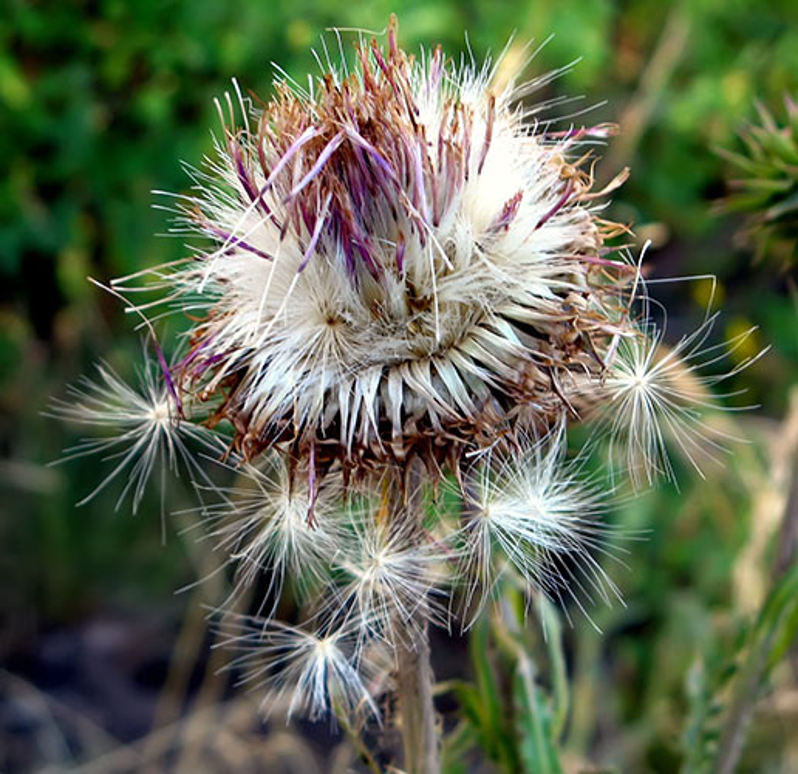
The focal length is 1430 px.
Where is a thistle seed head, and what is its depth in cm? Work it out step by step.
Pixel: (398, 267)
Edge pixels: (194, 328), (614, 226)
Size in pixels = √((614 − 194)² + (328 − 226)²) = 432 px
True size ≈ 5.0 cm
Distance = focal length × true size ÷ size in pixels = 1430 × 5.0 ÷ 432 = 16.6 cm
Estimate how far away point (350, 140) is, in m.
0.159
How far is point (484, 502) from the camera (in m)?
0.170
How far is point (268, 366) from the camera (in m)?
0.167
